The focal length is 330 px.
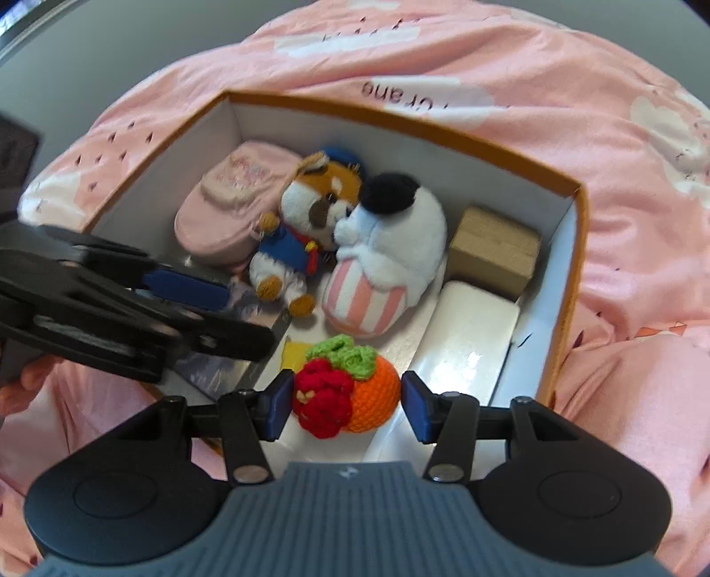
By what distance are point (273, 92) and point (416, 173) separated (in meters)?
0.13

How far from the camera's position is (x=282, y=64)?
13.80 inches

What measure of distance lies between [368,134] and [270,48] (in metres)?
0.35

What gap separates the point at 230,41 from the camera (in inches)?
43.94

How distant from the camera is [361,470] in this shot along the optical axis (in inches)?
2.16

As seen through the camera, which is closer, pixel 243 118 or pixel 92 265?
pixel 92 265

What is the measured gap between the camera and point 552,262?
0.18 metres

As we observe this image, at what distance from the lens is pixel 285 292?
0.769ft

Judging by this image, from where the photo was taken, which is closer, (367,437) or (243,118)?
(367,437)

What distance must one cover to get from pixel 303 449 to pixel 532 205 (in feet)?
0.74

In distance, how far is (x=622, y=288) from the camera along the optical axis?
0.21 metres

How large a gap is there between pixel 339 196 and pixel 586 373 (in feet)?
0.71

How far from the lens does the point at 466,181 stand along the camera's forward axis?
20.7 cm

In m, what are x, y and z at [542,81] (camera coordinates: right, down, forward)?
(0.214, -0.241, 0.262)

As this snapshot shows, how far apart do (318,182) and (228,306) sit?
0.11 metres

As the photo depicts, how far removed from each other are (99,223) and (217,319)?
0.15 metres

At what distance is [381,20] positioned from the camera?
0.48m

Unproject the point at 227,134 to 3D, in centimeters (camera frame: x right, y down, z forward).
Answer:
(-11.2, -15.3, 26.8)

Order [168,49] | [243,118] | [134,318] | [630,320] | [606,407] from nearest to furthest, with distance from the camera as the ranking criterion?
[134,318] → [606,407] → [630,320] → [243,118] → [168,49]

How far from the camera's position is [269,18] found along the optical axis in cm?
116.7

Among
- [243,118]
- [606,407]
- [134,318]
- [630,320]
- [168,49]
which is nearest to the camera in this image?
[134,318]

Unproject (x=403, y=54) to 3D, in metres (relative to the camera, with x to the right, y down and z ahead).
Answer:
(0.064, -0.288, 0.311)

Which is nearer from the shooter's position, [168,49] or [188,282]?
[188,282]
